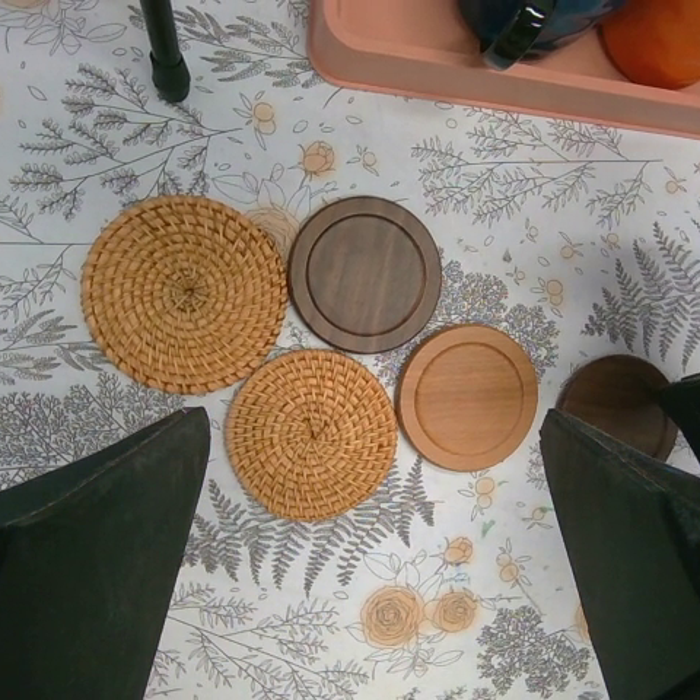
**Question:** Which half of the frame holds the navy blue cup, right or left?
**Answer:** Right.

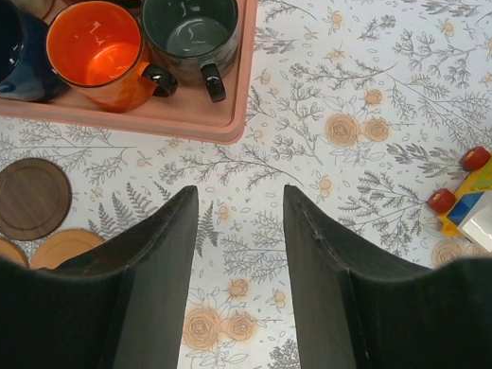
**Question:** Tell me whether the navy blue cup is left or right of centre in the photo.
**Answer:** Left.

